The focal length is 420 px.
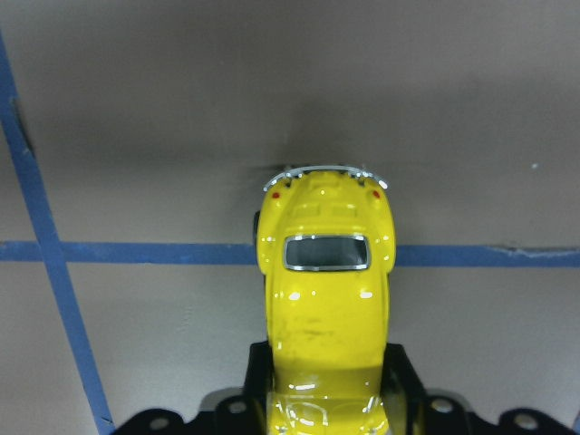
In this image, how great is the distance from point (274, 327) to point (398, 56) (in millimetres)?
98

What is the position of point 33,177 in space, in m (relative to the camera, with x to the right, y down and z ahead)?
(-0.103, -0.017, 0.167)

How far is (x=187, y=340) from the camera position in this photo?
19.6 centimetres

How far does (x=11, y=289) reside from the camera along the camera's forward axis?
0.19 meters

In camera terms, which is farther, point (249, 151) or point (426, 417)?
point (249, 151)

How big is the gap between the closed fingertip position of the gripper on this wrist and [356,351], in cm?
3.4

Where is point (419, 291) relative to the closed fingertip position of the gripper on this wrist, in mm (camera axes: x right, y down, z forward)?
(41, -27, 16)

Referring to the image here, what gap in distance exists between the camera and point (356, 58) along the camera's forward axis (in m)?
0.14

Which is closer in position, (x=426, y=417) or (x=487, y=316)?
(x=426, y=417)

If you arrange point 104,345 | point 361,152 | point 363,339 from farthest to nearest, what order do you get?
point 104,345 > point 361,152 > point 363,339

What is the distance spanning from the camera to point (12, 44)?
0.15 m

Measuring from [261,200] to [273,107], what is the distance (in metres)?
0.04

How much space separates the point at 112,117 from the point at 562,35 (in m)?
0.16

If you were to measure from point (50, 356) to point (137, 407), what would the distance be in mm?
50

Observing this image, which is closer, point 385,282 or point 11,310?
point 385,282

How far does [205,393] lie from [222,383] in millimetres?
12

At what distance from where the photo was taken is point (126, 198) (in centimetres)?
16.8

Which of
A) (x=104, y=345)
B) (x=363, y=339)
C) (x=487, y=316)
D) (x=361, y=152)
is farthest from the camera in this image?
(x=104, y=345)

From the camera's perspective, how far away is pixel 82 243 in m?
0.18

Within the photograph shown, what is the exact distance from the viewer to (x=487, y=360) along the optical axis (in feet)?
0.62

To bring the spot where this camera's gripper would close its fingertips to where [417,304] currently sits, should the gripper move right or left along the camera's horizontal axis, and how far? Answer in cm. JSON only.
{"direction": "right", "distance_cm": 4.1}

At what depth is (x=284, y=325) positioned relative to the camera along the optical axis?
0.428ft

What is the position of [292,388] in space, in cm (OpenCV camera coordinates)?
(0.0, 5.4, 13.4)

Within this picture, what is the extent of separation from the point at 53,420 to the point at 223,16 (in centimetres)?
22.3

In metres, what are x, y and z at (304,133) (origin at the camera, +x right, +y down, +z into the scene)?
(0.005, -0.031, 0.153)

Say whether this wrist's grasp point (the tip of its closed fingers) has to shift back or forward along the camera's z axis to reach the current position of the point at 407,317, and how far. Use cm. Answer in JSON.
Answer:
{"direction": "forward", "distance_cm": 2.2}

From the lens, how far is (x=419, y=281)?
17.5 centimetres
